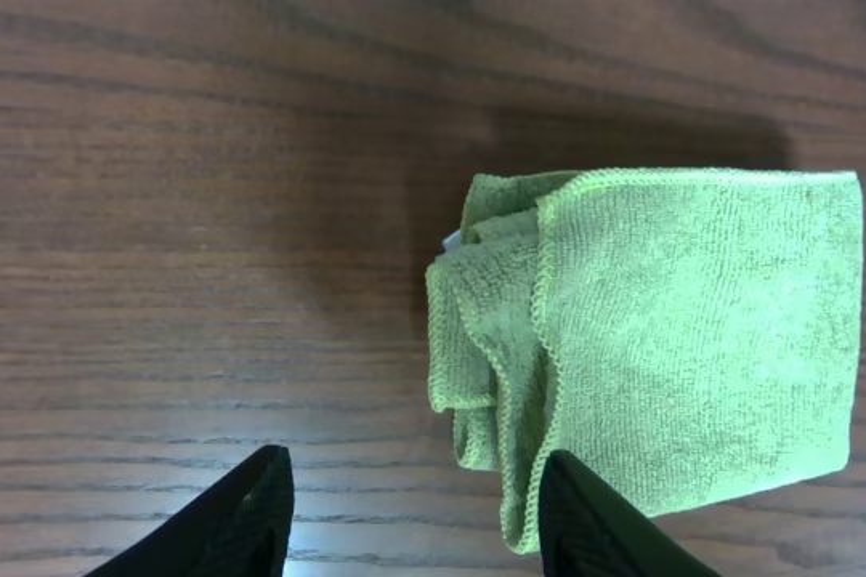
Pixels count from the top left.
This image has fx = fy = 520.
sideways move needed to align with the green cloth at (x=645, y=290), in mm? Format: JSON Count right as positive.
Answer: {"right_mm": 75}
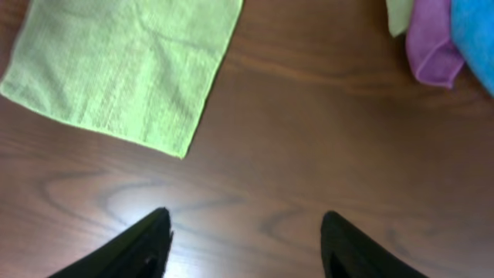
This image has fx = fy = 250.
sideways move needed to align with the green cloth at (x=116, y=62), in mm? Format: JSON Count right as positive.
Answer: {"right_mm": -193}
